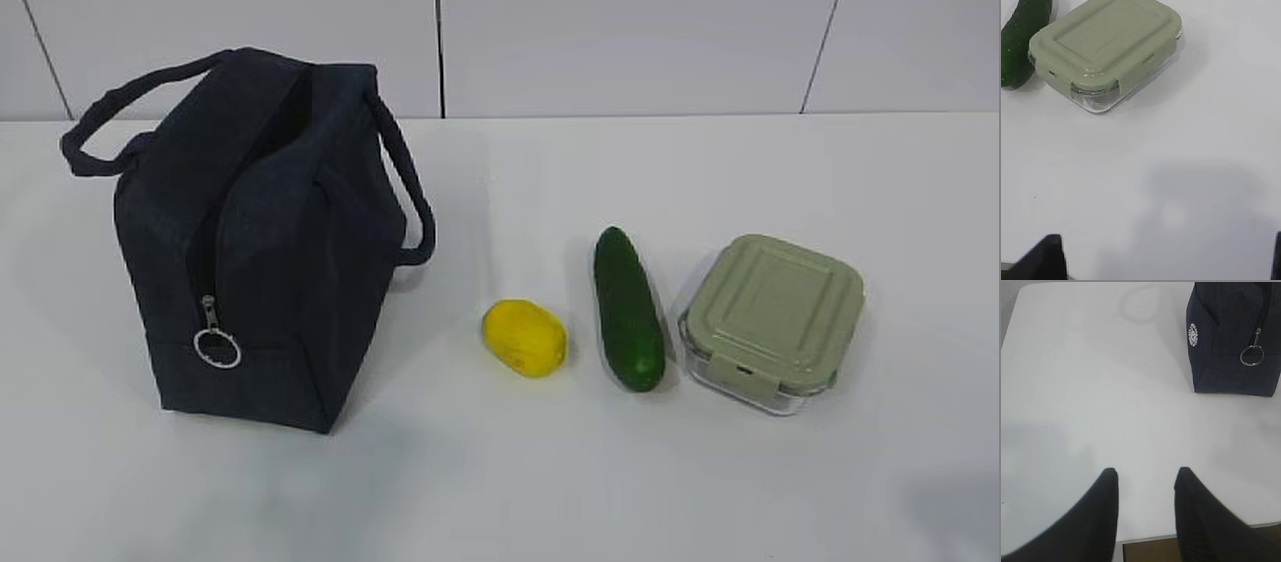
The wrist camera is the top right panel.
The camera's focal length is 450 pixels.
300 mm of clearance, enough for the lunch box at (1107, 43)? Write 1 for yes and 0 for no.
=> 1
What's the z-distance of the lunch box at (1107, 43) from the camera (mm)?
=> It's roughly 422 mm from the lens.
